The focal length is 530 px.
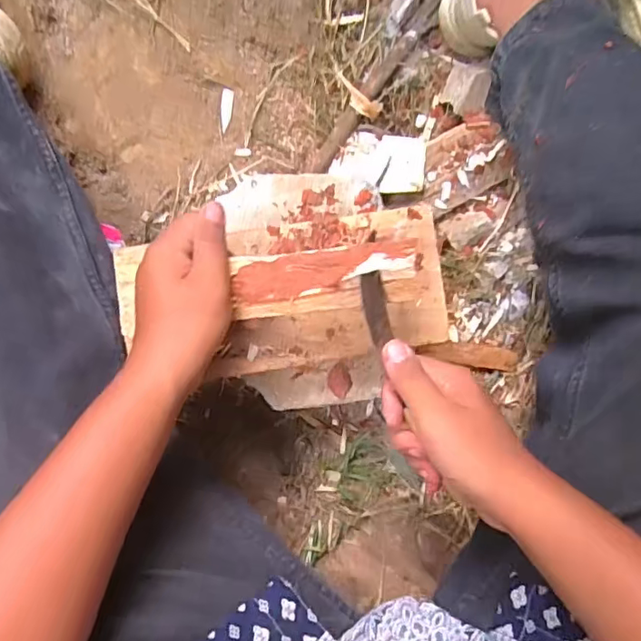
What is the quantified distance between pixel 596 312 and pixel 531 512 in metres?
0.18

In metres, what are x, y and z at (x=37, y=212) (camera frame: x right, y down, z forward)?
(-0.248, -0.095, 0.465)

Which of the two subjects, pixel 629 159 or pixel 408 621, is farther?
pixel 629 159

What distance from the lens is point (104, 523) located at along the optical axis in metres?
0.30

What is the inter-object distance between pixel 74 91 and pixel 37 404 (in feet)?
1.16

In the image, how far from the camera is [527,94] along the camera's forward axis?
47.7cm

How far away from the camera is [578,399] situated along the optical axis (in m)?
0.40

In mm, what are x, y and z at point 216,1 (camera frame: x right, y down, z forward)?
(-106, -327, 543)

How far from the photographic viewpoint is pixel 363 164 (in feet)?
1.90

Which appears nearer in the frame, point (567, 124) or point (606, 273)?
point (606, 273)

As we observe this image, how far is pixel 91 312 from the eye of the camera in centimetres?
44.4

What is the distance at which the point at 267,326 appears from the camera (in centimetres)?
43.5

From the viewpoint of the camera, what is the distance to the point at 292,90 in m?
0.58

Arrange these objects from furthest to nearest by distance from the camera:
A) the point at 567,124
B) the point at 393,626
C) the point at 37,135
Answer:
the point at 37,135 > the point at 567,124 > the point at 393,626

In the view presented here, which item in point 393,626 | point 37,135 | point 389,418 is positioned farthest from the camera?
point 37,135

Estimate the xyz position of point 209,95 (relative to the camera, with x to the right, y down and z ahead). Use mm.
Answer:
(-118, -238, 562)

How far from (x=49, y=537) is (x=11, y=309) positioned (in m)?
0.19

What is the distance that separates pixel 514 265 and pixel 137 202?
1.364ft

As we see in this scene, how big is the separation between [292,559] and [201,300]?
0.674 feet

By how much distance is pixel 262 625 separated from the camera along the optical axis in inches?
13.44

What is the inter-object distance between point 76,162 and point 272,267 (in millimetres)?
325

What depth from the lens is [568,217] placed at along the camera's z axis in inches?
16.40

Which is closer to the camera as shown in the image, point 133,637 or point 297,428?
point 133,637
